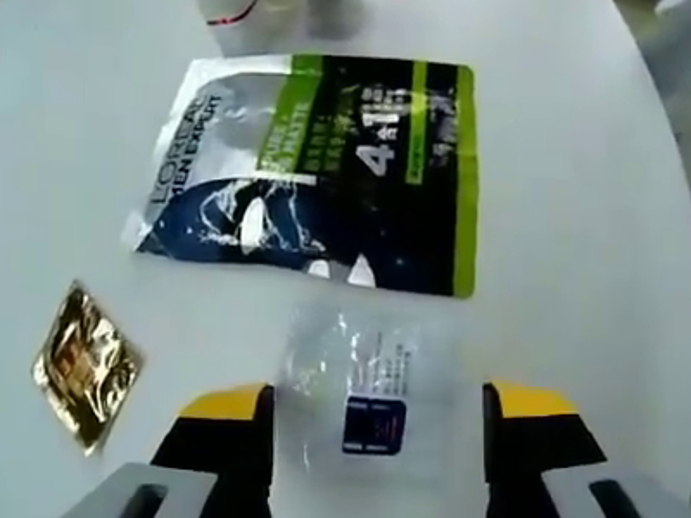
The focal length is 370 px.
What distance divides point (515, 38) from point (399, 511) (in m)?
0.254

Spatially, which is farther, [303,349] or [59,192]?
[59,192]

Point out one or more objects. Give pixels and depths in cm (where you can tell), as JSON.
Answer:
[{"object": "small gold foil sachet", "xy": [87, 365], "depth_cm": 14.0}, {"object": "white round tabletop", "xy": [593, 187], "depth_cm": 14.6}, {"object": "dark blue label", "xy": [374, 429], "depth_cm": 12.7}, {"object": "red band", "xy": [237, 18]}]

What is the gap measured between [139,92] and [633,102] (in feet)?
1.017

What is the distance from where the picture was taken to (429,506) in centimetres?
11.6

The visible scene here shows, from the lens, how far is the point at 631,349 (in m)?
0.124

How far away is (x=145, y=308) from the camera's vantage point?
14.6cm

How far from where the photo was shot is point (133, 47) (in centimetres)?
20.1

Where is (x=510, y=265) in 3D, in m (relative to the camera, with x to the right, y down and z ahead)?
(0.068, 0.003, 0.140)

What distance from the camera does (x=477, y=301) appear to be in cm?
13.7

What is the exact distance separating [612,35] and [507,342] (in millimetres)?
240

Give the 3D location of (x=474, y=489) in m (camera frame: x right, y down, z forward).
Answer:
(0.048, 0.091, 0.116)

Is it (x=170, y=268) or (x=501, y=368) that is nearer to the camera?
(x=501, y=368)

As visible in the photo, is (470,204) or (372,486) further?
(470,204)

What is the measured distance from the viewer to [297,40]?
18.4 cm

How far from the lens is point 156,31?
203mm

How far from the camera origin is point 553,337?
0.130m

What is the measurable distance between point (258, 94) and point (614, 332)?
0.675ft
